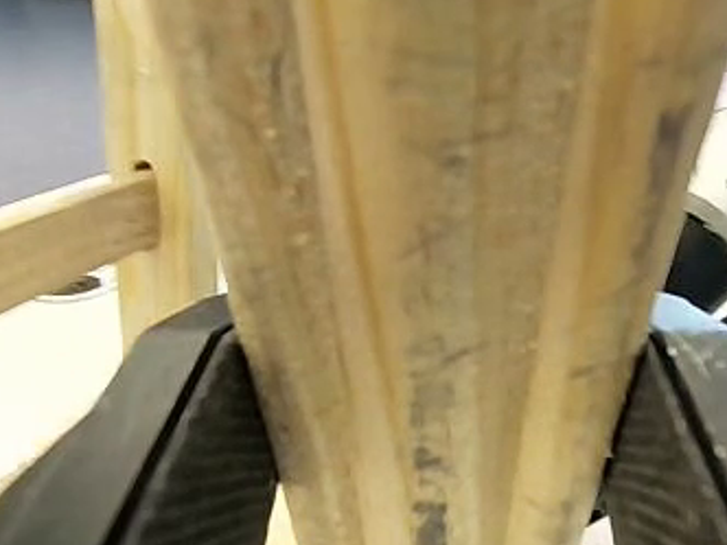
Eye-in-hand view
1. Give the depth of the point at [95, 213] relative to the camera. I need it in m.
about 0.228 m
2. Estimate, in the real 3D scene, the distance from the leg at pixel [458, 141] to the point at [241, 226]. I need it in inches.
about 0.9 in
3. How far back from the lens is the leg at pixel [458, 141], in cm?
about 5.4 cm
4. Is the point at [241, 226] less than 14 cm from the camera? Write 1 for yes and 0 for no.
1
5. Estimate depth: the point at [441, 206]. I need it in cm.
about 5.8 cm
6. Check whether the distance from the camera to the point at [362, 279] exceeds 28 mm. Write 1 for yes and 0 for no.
1
